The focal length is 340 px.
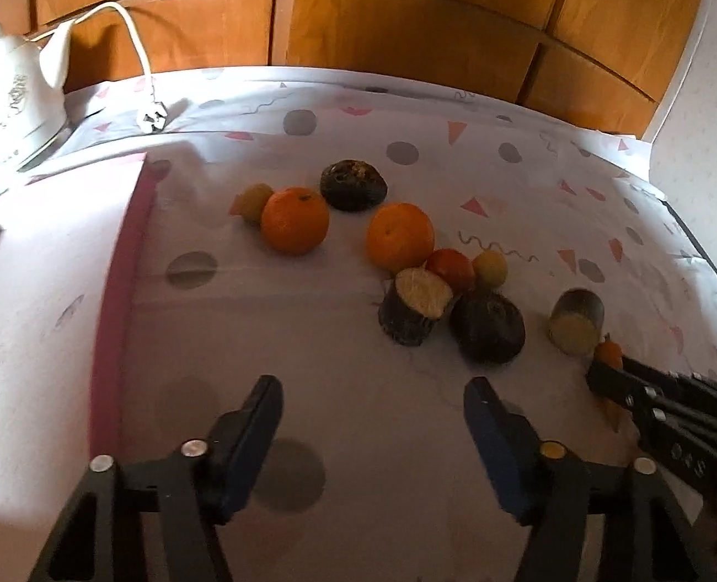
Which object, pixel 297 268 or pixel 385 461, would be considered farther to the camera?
pixel 297 268

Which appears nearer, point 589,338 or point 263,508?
point 263,508

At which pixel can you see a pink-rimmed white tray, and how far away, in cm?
(125, 259), 15.4 cm

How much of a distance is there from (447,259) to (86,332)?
205 mm

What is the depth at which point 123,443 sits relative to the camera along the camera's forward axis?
109mm

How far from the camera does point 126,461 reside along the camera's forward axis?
0.104m

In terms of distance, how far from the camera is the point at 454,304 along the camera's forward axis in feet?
0.581

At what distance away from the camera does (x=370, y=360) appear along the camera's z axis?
16.0cm

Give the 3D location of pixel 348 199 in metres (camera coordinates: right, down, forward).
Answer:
(-0.007, -0.062, 0.225)

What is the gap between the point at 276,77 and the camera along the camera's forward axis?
36.1 cm

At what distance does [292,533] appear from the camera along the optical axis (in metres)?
0.103

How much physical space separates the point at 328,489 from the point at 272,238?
0.429ft

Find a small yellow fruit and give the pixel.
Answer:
[488, 267]

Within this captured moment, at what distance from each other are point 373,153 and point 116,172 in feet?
0.725

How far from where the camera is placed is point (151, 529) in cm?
9.0

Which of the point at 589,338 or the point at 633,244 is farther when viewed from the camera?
the point at 633,244

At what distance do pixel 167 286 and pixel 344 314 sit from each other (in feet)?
0.323

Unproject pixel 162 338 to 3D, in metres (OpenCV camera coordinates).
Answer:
(-0.096, 0.023, 0.145)

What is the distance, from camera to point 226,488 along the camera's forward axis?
63 mm

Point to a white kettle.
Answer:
(6, 99)

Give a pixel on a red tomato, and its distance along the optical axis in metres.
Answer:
(449, 267), 0.186 metres
